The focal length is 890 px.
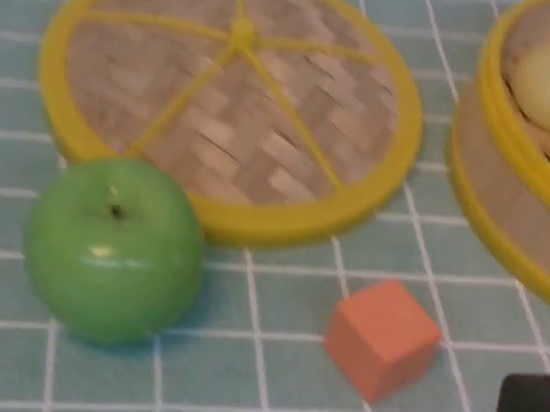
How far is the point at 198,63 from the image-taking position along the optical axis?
0.479 m

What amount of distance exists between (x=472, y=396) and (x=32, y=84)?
285 mm

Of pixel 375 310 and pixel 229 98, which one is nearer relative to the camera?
pixel 375 310

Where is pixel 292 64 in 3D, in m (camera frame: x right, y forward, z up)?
(0.010, 0.494, 0.078)

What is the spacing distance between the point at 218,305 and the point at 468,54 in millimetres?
260

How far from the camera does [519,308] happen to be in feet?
1.519

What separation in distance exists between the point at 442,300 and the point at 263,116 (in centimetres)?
13.2

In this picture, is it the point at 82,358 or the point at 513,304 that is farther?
the point at 513,304

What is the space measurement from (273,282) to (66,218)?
0.122m

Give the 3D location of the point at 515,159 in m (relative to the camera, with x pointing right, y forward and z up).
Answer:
(0.117, 0.448, 0.022)

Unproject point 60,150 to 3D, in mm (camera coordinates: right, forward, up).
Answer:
(-113, 465, 30)

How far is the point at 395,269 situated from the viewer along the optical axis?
46.3 cm

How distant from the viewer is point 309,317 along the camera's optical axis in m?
0.434

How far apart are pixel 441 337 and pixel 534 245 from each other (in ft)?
0.292

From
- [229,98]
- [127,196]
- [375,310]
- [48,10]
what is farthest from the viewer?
[48,10]

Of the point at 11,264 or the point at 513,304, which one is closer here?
the point at 11,264

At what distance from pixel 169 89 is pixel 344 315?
156 mm

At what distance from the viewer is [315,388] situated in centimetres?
40.9

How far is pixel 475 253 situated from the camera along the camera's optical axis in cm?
48.1

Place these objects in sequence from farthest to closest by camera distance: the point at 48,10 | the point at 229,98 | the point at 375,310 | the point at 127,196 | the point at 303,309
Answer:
the point at 48,10, the point at 229,98, the point at 303,309, the point at 375,310, the point at 127,196

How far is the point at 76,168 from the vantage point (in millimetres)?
376

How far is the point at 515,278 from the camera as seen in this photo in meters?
0.475

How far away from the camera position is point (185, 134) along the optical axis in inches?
18.05
